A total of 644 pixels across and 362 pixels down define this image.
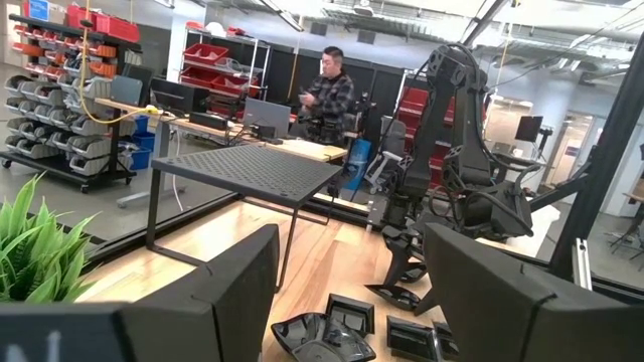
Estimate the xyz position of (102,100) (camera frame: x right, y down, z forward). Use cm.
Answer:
(-157.8, -60.0, 228.9)

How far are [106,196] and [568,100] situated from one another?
5.122 metres

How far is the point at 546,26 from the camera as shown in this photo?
3774 mm

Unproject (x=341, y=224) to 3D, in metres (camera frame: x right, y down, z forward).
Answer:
(0.040, 0.094, 0.762)

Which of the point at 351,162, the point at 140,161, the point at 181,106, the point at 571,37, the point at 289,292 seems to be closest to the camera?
the point at 289,292

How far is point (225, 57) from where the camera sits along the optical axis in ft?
12.519

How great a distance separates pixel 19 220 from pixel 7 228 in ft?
0.040

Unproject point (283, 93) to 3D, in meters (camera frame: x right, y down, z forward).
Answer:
(-0.534, -1.183, 4.211)

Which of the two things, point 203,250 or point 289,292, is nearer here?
point 289,292

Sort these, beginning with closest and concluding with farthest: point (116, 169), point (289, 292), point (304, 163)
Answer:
point (289, 292), point (304, 163), point (116, 169)

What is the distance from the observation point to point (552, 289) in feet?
0.203

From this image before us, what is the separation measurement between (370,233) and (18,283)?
60.3cm

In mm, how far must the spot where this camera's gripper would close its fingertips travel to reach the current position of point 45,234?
258

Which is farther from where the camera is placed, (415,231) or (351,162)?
(351,162)

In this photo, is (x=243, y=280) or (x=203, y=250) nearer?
(x=243, y=280)

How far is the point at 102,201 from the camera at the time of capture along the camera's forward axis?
8.268 ft

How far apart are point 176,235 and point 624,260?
4326 millimetres

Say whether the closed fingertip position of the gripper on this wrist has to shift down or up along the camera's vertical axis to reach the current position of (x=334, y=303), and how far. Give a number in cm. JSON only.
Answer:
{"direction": "down", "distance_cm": 13.0}

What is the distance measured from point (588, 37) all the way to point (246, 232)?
194.78 inches

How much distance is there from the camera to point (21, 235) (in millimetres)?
229

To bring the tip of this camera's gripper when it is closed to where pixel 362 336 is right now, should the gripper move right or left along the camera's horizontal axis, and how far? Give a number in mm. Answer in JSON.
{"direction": "right", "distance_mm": 35}

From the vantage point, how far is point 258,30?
4.355 meters

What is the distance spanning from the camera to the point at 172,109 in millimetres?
2259

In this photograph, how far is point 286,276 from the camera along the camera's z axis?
492 mm

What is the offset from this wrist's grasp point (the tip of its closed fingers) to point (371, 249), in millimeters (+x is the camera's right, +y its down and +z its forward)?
(85, 113, 550)

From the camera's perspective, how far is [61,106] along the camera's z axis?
103.87 inches

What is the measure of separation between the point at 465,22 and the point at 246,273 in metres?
4.839
